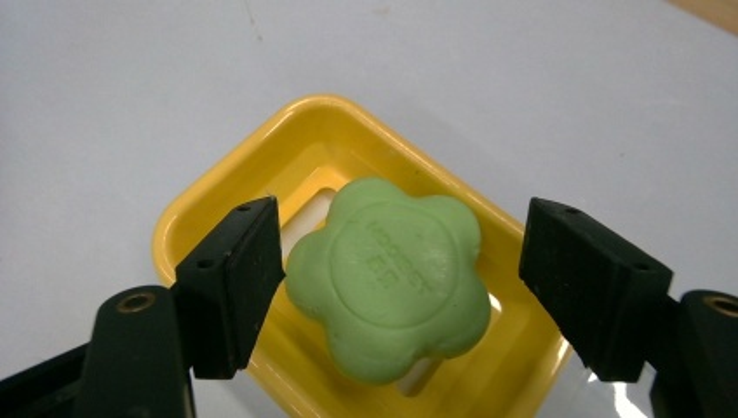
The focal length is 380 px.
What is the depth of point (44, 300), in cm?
14.8
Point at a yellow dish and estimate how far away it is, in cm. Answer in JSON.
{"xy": [213, 204], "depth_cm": 13.5}
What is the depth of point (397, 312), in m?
0.106
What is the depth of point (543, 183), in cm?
17.7
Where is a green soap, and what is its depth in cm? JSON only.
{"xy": [389, 291], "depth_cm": 10.8}
